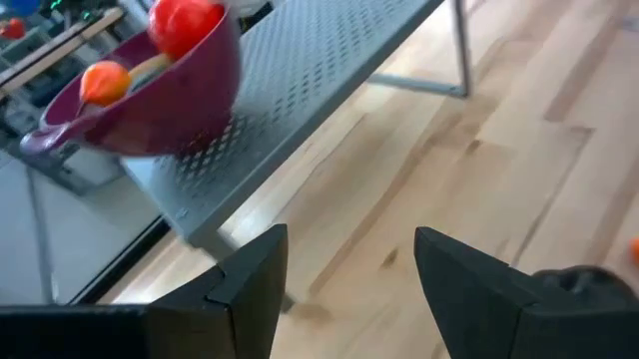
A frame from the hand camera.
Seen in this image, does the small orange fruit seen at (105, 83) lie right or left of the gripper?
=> left
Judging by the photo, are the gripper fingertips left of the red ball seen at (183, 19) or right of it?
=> right
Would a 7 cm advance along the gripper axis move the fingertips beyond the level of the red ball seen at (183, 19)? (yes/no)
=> no
